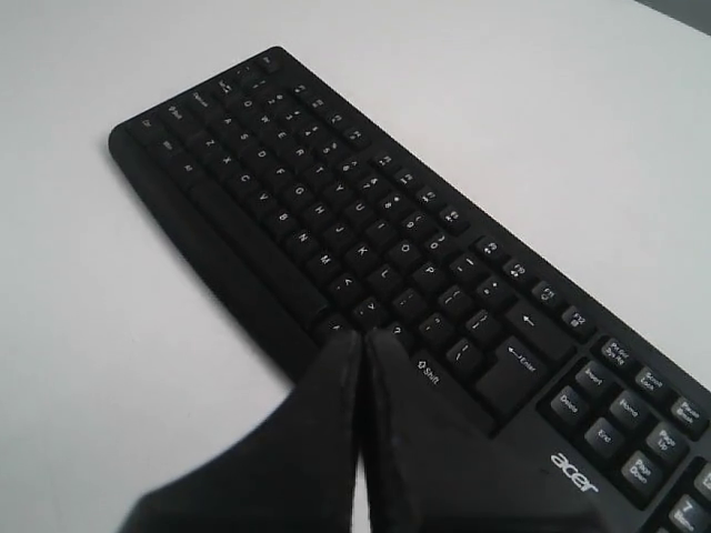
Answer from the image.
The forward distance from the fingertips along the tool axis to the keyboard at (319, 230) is 19.1 cm.
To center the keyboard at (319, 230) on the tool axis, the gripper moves 1.9 cm to the left and 2.6 cm down.
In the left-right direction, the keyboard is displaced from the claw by 1.9 cm to the left.
